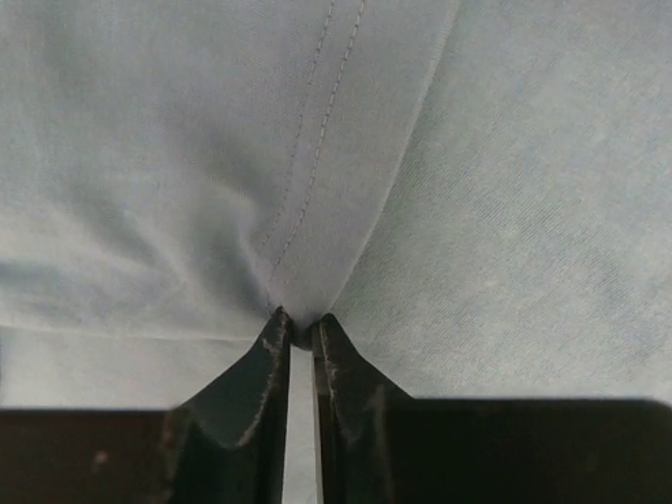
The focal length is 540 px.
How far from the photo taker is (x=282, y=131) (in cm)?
13.2

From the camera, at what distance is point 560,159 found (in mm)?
124

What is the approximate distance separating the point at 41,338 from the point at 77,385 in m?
0.020

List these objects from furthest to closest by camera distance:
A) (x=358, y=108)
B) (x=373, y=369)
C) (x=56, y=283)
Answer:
(x=56, y=283), (x=358, y=108), (x=373, y=369)

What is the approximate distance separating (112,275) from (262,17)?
0.086 m

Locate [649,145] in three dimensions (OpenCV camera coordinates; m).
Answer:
(0.069, -0.024, 0.120)

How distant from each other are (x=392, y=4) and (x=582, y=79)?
44 millimetres

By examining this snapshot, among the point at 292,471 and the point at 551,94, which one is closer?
the point at 551,94

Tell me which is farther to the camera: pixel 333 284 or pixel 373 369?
pixel 333 284

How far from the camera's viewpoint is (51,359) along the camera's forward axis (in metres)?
0.179

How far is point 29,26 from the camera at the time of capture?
0.126 metres

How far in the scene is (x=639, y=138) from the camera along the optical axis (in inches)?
4.72

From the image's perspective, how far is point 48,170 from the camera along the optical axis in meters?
0.143

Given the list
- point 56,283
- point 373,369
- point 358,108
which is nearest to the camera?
point 373,369

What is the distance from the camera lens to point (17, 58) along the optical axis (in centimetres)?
12.9

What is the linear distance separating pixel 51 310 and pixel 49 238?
0.026 metres

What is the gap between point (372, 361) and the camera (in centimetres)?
15.5

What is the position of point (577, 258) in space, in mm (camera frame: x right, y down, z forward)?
(59, 2, 133)

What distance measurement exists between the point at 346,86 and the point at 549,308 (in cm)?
7.6

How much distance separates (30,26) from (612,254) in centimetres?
15.1

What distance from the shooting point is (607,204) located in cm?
12.6

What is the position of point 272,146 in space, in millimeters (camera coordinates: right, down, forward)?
(-16, -26, 134)

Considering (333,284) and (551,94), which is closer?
(551,94)
